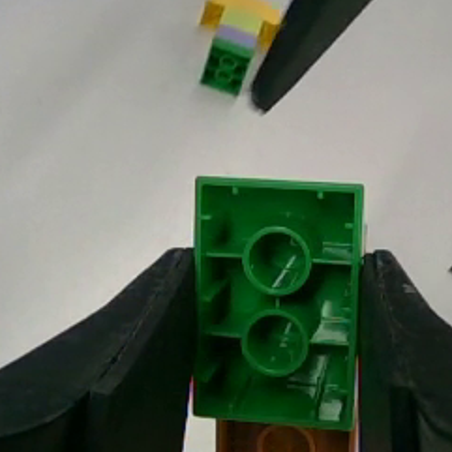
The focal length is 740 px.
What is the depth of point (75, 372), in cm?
8.5
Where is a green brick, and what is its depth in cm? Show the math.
Pixel: (274, 241)
Opposite edges: (269, 422), (280, 182)
Size in pixels = sqrt((280 - 269)^2 + (422 - 182)^2) = 240 px
Actual size ≈ 4.6 cm
Depth = focal length * actual size / size in pixels = 740 * 4.6 / 240 = 14.2 cm
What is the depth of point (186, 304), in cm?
13.3
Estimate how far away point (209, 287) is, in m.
0.140
